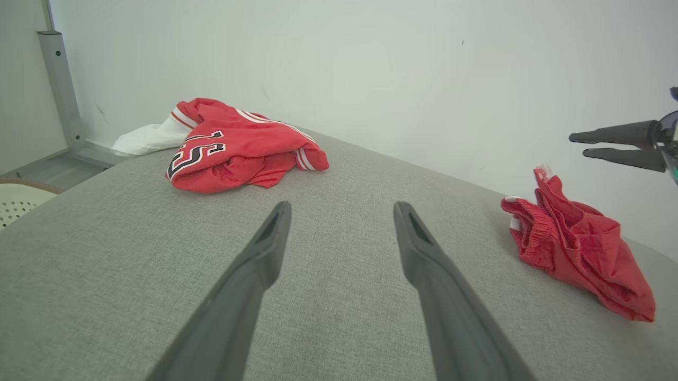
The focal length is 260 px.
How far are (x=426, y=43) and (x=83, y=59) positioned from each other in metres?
0.84

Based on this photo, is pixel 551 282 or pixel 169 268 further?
pixel 551 282

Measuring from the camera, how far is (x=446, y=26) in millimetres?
514

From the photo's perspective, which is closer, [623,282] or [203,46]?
[623,282]

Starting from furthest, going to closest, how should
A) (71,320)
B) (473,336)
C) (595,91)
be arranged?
(595,91), (71,320), (473,336)

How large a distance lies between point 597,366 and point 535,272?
98mm

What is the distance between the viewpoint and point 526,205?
0.31m

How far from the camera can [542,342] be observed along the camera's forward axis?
8.82 inches

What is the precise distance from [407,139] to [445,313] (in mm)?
599

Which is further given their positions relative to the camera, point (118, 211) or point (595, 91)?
point (595, 91)

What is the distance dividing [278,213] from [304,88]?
1.831ft

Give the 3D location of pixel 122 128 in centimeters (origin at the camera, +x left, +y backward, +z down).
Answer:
(60.4, -71.1, -15.4)

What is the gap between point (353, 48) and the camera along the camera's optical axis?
55.2 cm

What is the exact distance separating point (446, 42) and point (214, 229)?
554 mm

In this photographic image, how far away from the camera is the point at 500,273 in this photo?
27.6 cm

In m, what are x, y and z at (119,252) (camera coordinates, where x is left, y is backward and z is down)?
(0.178, -0.206, 0.057)

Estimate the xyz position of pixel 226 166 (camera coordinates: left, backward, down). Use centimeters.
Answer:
(11.7, -27.3, -1.8)

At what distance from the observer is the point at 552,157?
60.6 cm

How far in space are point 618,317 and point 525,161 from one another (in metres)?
0.43

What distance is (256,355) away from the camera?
0.575 ft

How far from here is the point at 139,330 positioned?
6.73 inches

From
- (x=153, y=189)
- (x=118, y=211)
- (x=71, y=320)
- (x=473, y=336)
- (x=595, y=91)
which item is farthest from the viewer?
(x=595, y=91)

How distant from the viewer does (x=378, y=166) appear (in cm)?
42.4
